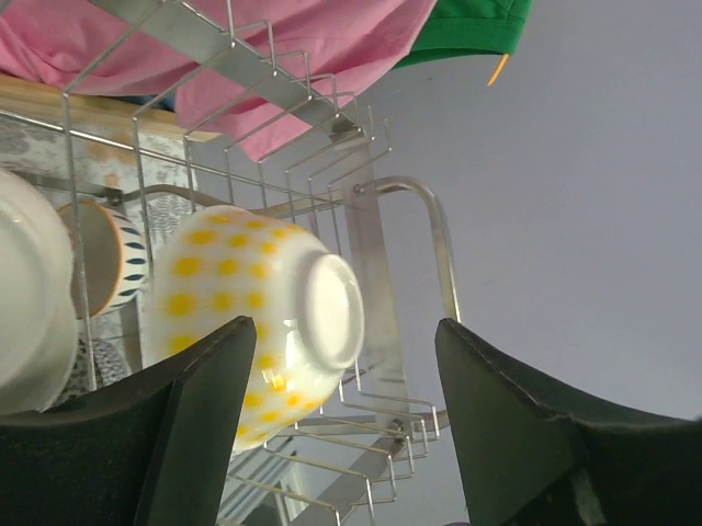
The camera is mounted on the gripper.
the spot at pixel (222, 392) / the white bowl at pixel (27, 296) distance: 0.051 meters
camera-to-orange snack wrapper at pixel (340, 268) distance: orange snack wrapper not visible
